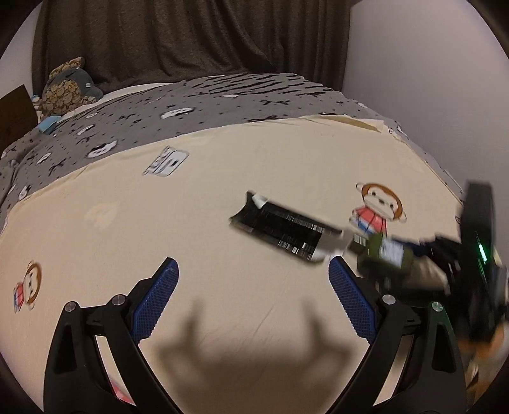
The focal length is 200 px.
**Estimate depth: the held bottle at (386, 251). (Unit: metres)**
About 0.170 m.

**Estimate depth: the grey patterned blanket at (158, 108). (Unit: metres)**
About 0.517 m.

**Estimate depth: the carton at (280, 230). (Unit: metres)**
About 0.212 m.

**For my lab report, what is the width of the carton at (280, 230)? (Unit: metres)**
My estimate is 0.045 m.

